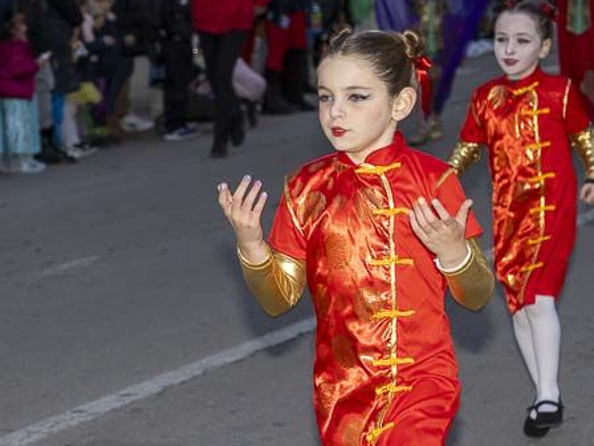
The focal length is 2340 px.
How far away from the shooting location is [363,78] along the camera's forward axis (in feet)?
16.1

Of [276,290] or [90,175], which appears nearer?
[276,290]

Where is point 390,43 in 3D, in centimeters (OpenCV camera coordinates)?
(20, -38, 500)

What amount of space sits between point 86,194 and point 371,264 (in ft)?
30.0

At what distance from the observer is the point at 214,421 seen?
797 centimetres

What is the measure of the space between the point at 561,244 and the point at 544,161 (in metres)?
0.29

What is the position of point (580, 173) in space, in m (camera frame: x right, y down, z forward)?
(1.81, -0.32, 14.97)

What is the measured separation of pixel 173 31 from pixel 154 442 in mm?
9645

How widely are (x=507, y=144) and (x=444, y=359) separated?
2833mm

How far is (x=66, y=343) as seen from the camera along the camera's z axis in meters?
9.40

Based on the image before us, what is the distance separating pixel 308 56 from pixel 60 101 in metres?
3.75

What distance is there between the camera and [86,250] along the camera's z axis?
11.8 metres

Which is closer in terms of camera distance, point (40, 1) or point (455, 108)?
point (40, 1)

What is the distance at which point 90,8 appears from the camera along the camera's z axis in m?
16.1

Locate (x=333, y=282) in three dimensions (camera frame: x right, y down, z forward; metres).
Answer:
(0.08, 0.13, 5.06)

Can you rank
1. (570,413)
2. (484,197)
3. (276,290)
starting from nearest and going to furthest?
(276,290) → (570,413) → (484,197)

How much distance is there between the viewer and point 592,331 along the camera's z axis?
9.50 m

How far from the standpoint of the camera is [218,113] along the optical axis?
1573cm

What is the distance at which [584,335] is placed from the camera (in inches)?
371

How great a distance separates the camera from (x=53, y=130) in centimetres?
1586

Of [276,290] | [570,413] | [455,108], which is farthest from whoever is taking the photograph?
[455,108]

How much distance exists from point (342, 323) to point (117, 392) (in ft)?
11.4

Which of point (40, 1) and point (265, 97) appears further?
point (265, 97)
